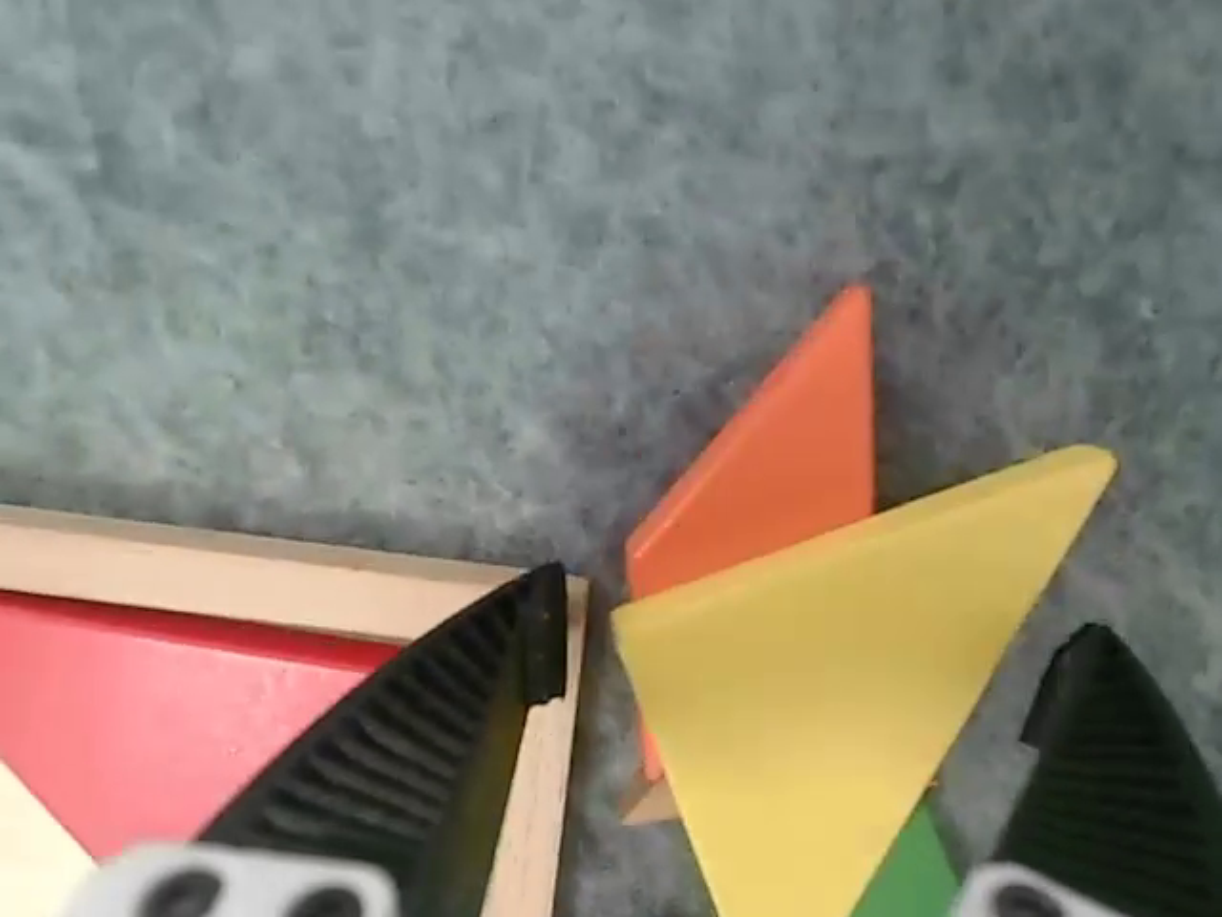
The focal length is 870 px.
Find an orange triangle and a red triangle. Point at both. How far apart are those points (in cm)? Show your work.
Orange triangle: at (783, 476), depth ~ 12.0 cm
Red triangle: at (142, 715), depth ~ 13.0 cm
Offset across the image ~ 10.0 cm
Depth offset = 13.0 - 12.0 = 1.0 cm
Distance = sqrt(offset across the image**2 + depth offset**2) = sqrt(10.0**2 + 1.0**2) = 10.0 cm
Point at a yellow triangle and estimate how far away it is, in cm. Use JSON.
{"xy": [808, 679], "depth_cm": 11.7}
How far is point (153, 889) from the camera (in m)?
0.071
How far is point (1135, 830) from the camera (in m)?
0.082
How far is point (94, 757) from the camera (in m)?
0.132
